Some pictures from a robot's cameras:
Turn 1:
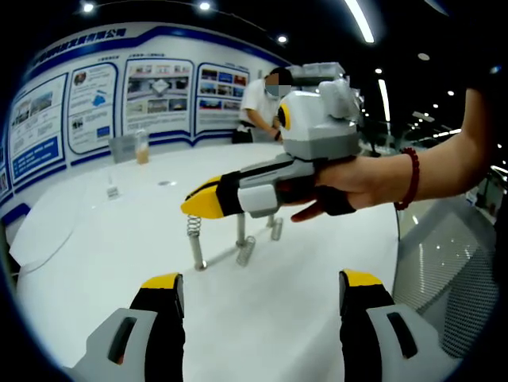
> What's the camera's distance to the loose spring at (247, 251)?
In this image, the depth of the loose spring at (247, 251) is roughly 236 millimeters.
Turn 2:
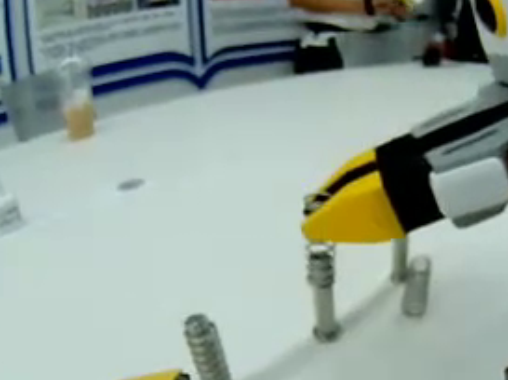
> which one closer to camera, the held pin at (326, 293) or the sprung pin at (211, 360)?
In this photo, of the held pin at (326, 293) and the sprung pin at (211, 360), the one closer to the camera is the sprung pin.
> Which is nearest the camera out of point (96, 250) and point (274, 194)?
Of point (96, 250) and point (274, 194), nearest the camera position is point (96, 250).
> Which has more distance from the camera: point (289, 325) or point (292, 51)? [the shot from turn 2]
Looking at point (292, 51) and point (289, 325), the one further back is point (292, 51).
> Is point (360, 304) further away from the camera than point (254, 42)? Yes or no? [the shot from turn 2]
No.
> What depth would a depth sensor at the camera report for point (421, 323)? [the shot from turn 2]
The z-distance from the camera to point (421, 323) is 219 millimeters.
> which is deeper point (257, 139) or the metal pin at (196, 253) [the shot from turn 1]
As for point (257, 139) and the metal pin at (196, 253), the farther away is point (257, 139).
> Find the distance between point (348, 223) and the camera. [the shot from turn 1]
The scene depth at point (348, 223) is 324 millimeters.
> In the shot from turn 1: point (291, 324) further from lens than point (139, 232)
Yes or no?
No.
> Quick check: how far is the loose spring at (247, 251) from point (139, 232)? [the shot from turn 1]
Straight-line distance, the loose spring at (247, 251) to point (139, 232): 202 millimeters.
